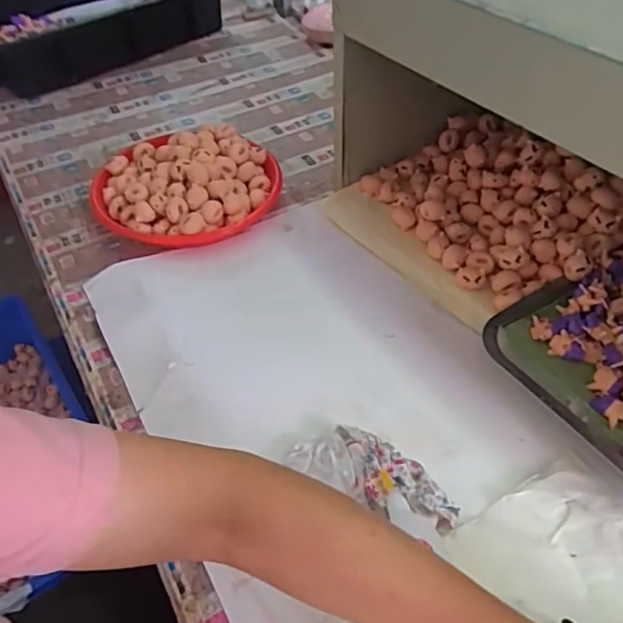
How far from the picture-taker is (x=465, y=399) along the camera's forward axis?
52.8 centimetres

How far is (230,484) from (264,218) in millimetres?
458

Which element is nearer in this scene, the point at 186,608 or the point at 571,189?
the point at 186,608

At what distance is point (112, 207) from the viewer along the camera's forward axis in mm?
731

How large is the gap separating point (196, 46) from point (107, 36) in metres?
0.21

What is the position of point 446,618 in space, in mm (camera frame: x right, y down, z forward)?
(74, 167, 313)

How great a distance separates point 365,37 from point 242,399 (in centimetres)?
38.5

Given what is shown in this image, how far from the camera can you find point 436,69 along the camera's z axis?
60.5 centimetres

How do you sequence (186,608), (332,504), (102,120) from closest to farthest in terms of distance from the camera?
(332,504), (186,608), (102,120)

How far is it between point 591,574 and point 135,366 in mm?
432

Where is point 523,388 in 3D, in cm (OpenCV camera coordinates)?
(19.3, 7.0, 52.1)

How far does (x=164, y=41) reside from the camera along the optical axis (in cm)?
117.0

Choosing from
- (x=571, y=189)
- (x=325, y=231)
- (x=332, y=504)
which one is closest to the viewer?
(x=332, y=504)

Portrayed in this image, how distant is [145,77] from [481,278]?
2.431 feet

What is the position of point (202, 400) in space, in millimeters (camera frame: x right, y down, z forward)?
(-104, 85, 545)

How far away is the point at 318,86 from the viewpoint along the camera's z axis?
0.98 meters

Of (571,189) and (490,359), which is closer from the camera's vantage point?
(490,359)

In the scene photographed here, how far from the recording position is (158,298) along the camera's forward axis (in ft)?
2.06

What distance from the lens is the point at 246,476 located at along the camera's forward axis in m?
0.34

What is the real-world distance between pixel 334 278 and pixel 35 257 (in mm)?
364

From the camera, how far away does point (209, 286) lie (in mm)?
642

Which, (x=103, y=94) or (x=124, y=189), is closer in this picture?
(x=124, y=189)

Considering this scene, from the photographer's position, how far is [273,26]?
116.9cm
